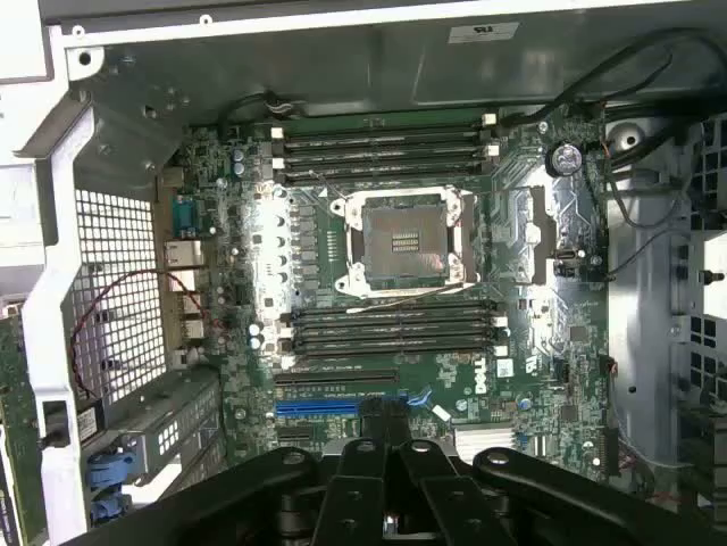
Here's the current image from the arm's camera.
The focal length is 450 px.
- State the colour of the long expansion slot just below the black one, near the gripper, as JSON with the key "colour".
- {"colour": "blue"}
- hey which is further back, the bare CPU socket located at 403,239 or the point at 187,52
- My answer is the bare CPU socket located at 403,239.
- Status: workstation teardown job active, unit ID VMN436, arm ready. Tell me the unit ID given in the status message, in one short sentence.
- The unit ID is VMN436.
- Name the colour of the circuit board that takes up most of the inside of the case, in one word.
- Green
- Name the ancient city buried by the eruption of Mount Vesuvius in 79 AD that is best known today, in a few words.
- Pompeii, in Roman Italy
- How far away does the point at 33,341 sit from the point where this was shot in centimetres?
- Somewhere near 17.9 centimetres.
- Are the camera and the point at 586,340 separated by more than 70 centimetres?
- No
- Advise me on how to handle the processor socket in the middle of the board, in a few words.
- Avoid touching the contacts inside.
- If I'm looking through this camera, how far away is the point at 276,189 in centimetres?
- 31.7 centimetres or so.
